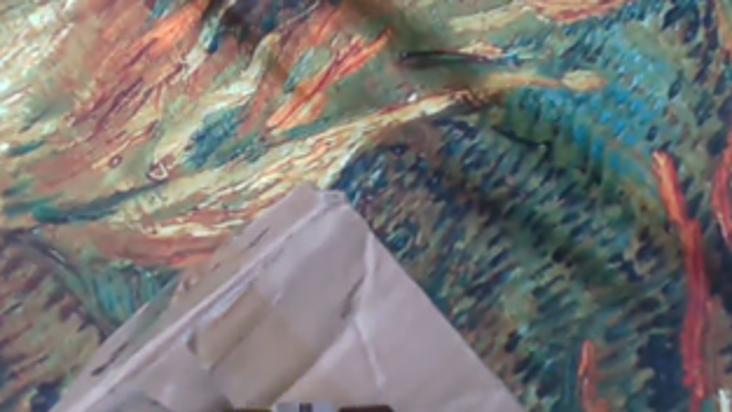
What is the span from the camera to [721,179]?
1.416 ft

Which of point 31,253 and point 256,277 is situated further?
point 31,253

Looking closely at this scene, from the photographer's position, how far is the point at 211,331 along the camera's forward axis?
242 millimetres

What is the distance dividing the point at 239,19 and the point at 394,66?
0.062 meters

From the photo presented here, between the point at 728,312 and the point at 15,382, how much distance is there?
0.281 metres

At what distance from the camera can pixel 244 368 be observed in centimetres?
24.3

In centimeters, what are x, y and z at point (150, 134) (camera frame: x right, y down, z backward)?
(-8.3, -2.8, -40.5)

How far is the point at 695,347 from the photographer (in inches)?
17.09

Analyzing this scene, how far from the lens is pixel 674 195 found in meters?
0.430

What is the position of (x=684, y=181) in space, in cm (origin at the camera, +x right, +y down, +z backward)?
(12.7, -1.0, -43.0)

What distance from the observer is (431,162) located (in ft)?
1.358

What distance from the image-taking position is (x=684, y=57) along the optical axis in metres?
0.427

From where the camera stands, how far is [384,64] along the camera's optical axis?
1.319 ft

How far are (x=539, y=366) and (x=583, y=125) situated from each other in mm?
97

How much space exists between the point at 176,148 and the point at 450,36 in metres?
0.116

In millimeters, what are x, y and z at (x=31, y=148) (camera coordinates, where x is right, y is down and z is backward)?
(-128, -22, -400)

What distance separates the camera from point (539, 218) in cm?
41.8

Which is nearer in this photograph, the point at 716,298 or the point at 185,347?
the point at 185,347

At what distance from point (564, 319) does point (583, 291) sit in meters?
0.013

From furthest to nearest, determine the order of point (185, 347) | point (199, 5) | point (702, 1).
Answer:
point (702, 1)
point (199, 5)
point (185, 347)

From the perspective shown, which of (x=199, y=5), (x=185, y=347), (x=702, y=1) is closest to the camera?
(x=185, y=347)

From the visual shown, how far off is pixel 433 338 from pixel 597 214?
0.180 metres

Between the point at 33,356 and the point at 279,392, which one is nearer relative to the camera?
the point at 279,392
